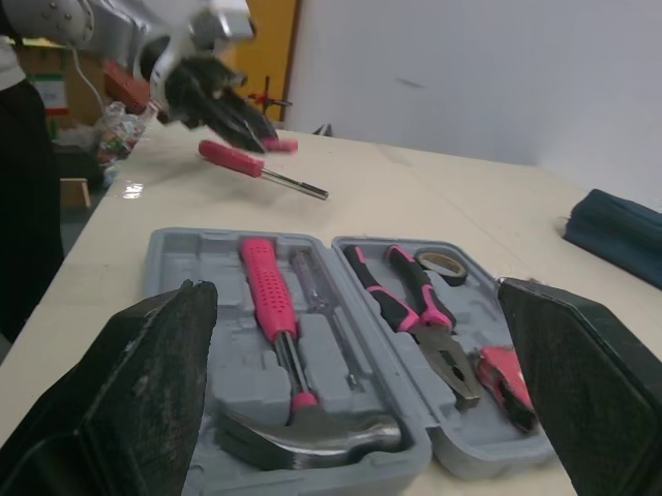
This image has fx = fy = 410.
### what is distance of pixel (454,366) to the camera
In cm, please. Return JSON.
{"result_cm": 22.0}

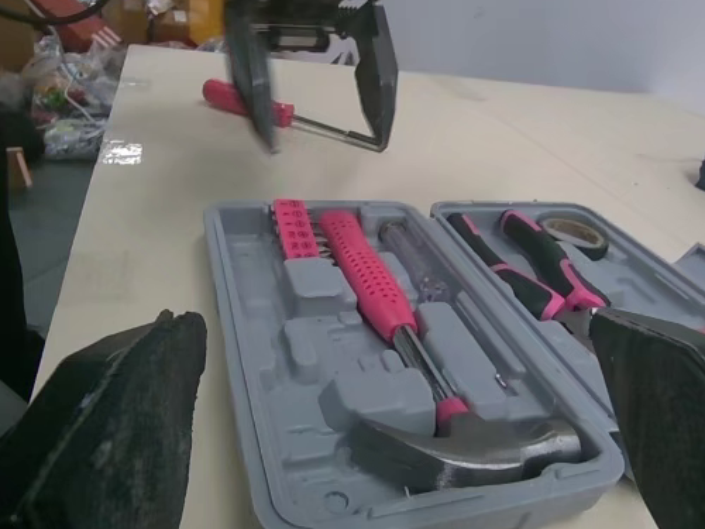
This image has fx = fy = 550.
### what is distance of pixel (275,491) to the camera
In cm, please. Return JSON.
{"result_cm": 15.1}

